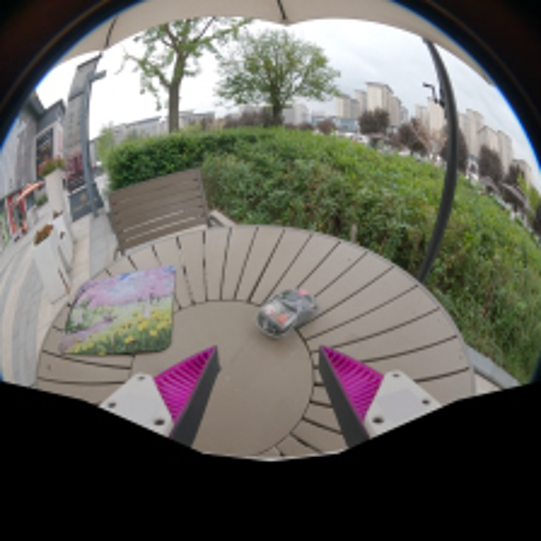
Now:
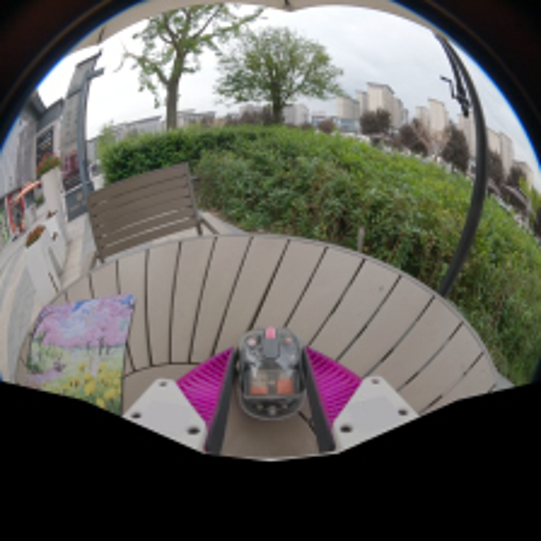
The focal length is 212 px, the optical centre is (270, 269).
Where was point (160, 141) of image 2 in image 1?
[164, 143]
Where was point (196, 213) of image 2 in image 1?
[206, 212]
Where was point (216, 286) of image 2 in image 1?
[234, 258]
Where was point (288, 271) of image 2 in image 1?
[283, 249]
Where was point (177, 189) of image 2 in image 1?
[190, 191]
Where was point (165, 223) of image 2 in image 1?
[179, 220]
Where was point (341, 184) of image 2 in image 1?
[336, 185]
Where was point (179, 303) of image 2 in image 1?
[210, 268]
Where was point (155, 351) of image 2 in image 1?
[196, 296]
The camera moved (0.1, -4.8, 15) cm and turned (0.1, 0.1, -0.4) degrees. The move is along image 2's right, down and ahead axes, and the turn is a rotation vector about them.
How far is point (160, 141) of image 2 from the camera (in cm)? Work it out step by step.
Match in image 1: (164, 143)
Lens distortion: too large to triangulate
Depth by eye ≈ 245.0 cm
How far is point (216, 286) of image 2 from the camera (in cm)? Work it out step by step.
Match in image 1: (234, 258)
Lens distortion: small
Without the rotation = (234, 258) rotated by (-0.1, -0.1, 0.4) degrees = (234, 258)
Disparity in y = 258 - 286 = -28 px
Pixels from centre = 258 - 269 = -11 px
Depth = (focal length * move down - pixels from centre * move ahead) / disparity = (212 * (-4.8) - (-11) * 15) / (-28) = (-1017.6 - (-165)) / (-28) = -852.6 / (-28) = 30.4 cm
